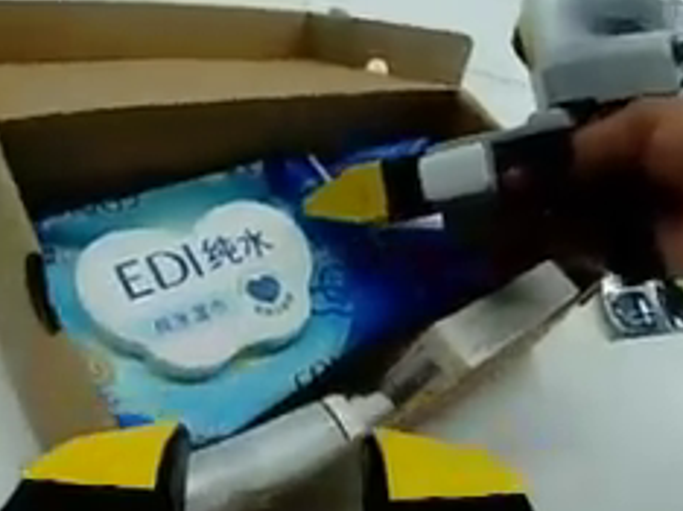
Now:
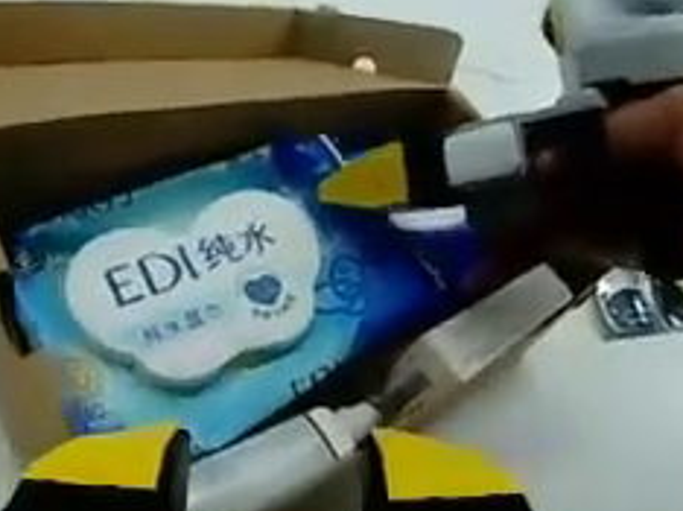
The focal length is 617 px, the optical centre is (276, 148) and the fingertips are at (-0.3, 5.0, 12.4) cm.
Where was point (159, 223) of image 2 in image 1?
[164, 224]
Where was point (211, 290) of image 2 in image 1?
[215, 287]
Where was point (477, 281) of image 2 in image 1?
[472, 282]
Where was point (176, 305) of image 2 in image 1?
[184, 299]
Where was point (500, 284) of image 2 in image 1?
[501, 282]
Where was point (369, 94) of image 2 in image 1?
[382, 94]
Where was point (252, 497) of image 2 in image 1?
[264, 477]
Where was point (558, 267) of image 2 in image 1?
[561, 264]
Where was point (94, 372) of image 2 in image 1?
[105, 361]
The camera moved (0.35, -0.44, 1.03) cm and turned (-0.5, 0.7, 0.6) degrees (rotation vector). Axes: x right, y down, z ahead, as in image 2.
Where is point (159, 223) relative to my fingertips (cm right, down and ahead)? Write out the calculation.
Same point in image 1: (164, 224)
Lens distortion: too large to triangulate
Estimated depth: about 25.8 cm
Right of the camera = (x - centre x) * depth / focal length = (159 - 276) * 25.8 / 617 = -4.9 cm
Down from the camera = (y - centre y) * depth / focal length = (223 - 148) * 25.8 / 617 = 3.1 cm
Offset = (right, down, depth) - fingertips = (-4.9, 3.1, 25.8) - (-0.3, 5.0, 12.4) = (-4.6, -1.9, 13.4) cm
Between the fingers? no
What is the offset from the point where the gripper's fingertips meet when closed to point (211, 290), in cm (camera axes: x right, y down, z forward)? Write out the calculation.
Same point in image 1: (215, 287)
Lens distortion: small
Corrected for the turn = (215, 287) rotated by (0.5, -0.7, -0.6) degrees = (209, 282)
Shift in y = 282 - 290 = -8 px, too small to triangulate
Estimated depth: about 24.2 cm
Right of the camera = (x - centre x) * depth / focal length = (211 - 276) * 24.2 / 617 = -2.5 cm
Down from the camera = (y - centre y) * depth / focal length = (290 - 148) * 24.2 / 617 = 5.6 cm
Offset = (right, down, depth) - fingertips = (-2.5, 5.6, 24.2) - (-0.3, 5.0, 12.4) = (-2.2, 0.6, 11.8) cm
Between the fingers? no
